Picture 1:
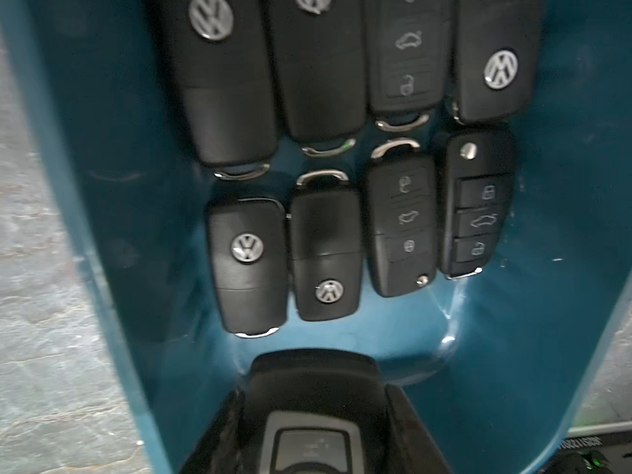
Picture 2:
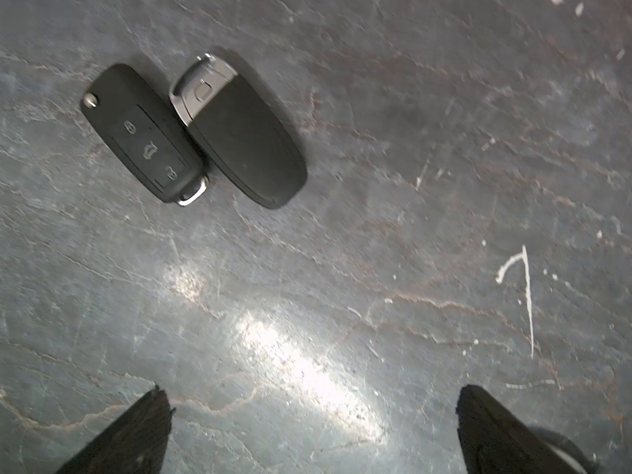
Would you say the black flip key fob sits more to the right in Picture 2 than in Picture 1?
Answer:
No.
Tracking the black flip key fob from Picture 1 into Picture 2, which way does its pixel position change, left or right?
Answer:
Left.
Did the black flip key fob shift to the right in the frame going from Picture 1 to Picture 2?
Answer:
No.
